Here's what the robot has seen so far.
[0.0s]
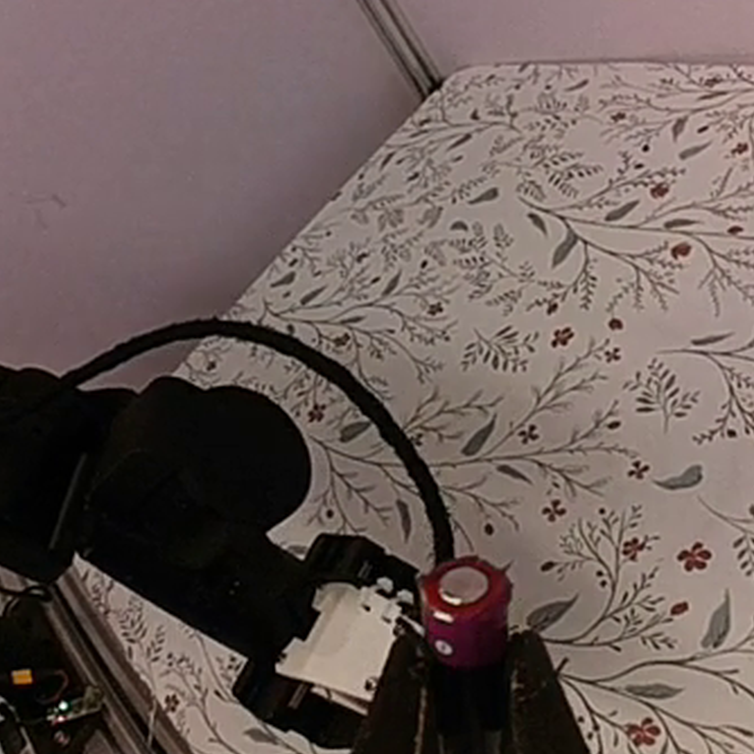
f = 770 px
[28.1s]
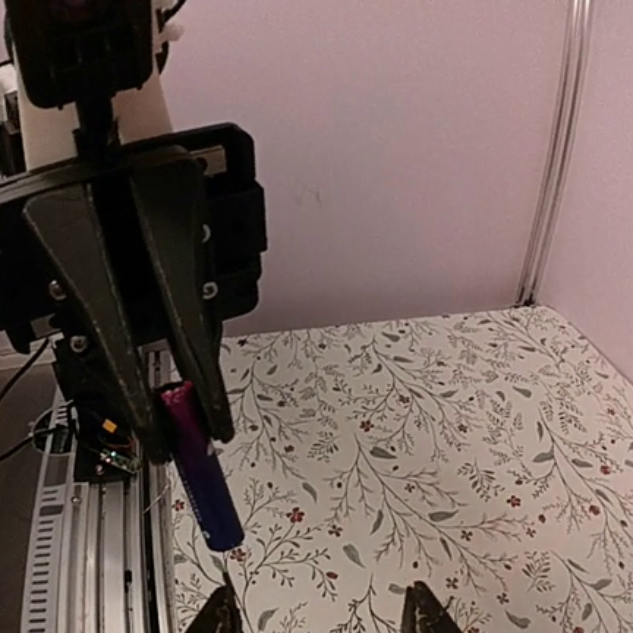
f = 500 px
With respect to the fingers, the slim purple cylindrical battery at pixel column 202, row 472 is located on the left.
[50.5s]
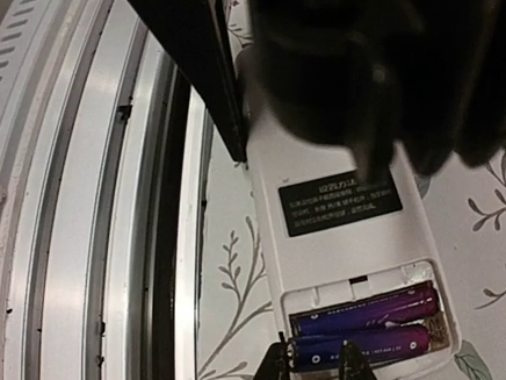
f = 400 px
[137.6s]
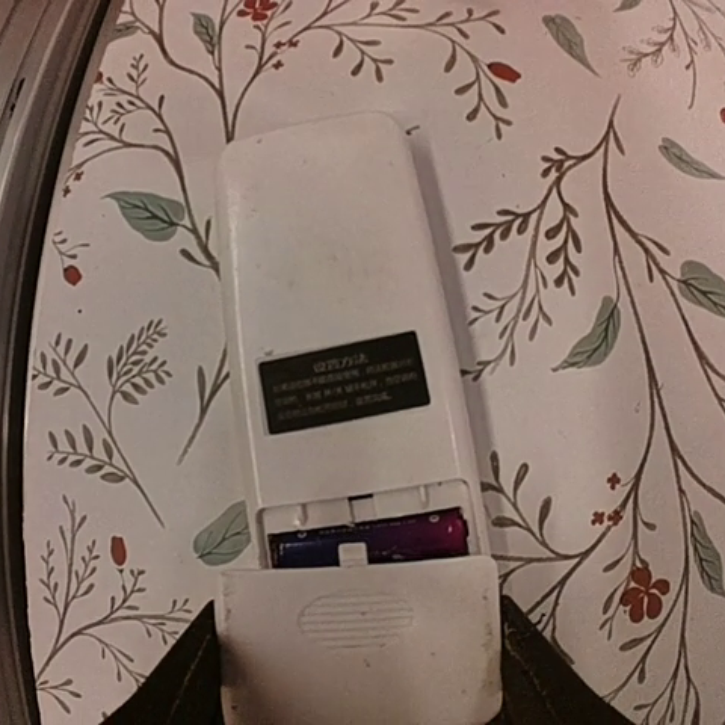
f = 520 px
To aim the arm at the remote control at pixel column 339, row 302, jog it zero centimetres to the left and five centimetres up.
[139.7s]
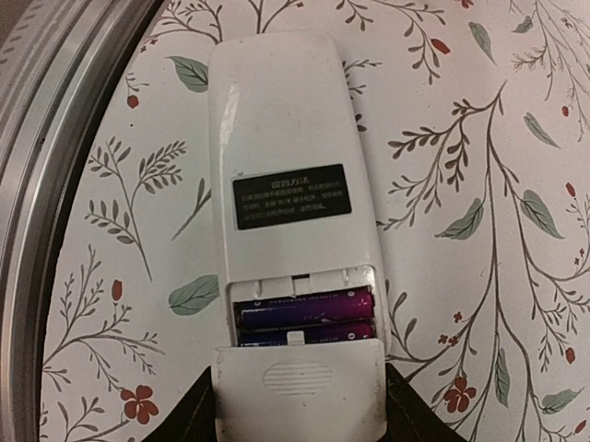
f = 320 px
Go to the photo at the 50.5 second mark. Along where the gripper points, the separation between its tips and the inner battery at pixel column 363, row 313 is two centimetres.
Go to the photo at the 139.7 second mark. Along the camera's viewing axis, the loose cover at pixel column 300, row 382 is eight centimetres out.
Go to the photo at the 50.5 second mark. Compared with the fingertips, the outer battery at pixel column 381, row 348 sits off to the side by two centimetres to the right.
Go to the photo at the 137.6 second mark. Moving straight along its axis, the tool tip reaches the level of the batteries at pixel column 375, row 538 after two centimetres.
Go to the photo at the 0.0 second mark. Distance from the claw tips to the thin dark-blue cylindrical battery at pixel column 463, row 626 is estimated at two centimetres.
